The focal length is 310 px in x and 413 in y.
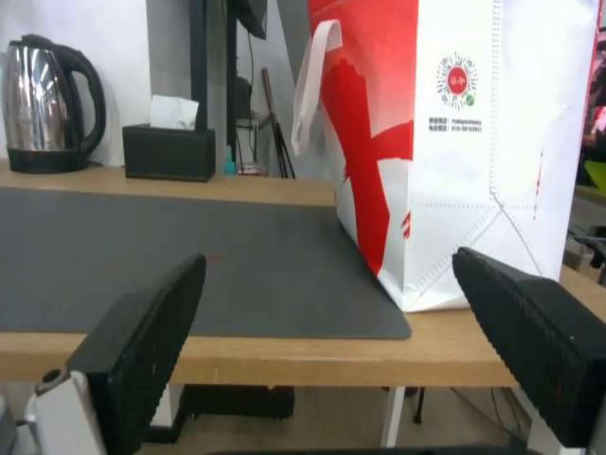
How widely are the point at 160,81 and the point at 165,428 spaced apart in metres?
0.88

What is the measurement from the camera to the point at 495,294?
95mm

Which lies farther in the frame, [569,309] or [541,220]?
[541,220]

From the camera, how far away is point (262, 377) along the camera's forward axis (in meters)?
0.27

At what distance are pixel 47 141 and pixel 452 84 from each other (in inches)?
33.89

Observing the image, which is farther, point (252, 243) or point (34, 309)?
point (252, 243)

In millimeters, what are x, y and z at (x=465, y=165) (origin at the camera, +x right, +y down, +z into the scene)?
(165, -51, 314)

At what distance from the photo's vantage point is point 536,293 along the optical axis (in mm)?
84

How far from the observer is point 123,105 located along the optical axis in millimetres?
832

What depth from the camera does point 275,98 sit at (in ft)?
9.09

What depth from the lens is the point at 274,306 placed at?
33.2cm

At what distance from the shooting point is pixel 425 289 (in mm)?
337

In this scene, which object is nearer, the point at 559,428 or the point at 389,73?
the point at 559,428

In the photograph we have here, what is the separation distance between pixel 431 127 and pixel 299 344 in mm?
207

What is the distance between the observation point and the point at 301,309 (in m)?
0.33

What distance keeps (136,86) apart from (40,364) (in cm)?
72.6

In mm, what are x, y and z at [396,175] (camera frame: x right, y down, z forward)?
(97, -44, 323)
